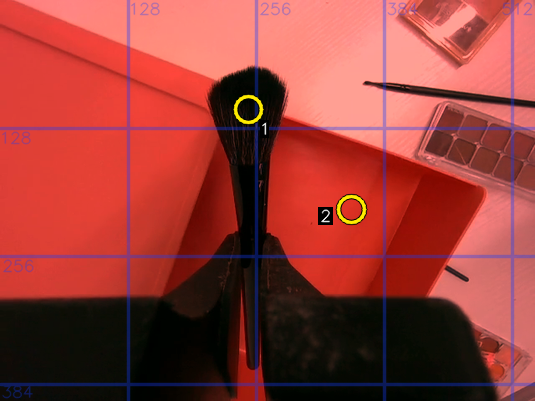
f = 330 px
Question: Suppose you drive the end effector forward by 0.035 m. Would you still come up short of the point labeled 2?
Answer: Yes.

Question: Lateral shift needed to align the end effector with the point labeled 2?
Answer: 0.064 m right or so.

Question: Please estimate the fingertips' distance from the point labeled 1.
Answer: 0.069 m away.

